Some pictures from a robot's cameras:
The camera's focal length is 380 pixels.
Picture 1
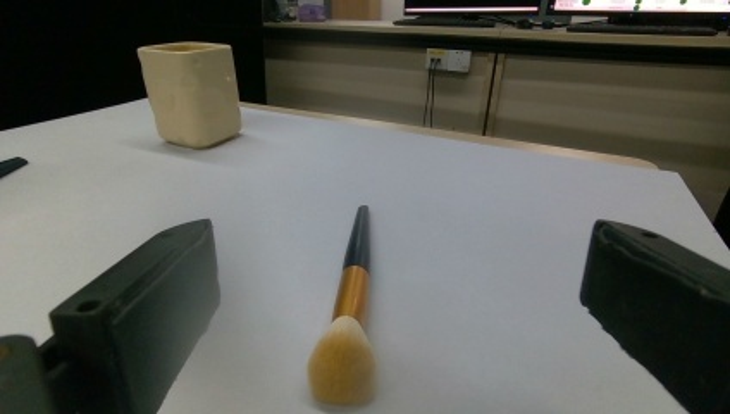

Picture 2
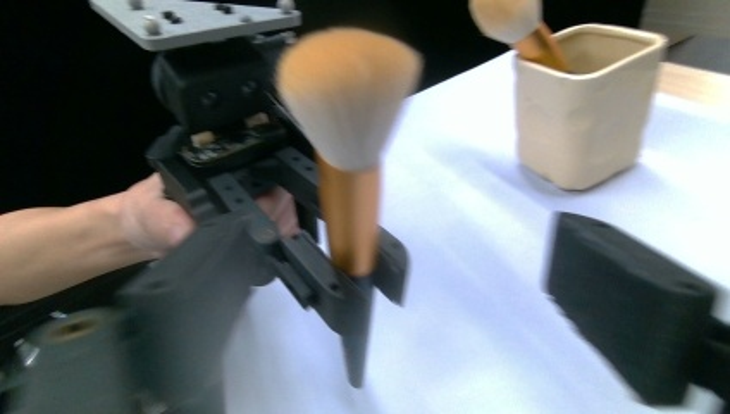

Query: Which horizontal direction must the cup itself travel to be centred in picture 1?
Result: right
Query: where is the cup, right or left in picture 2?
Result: right
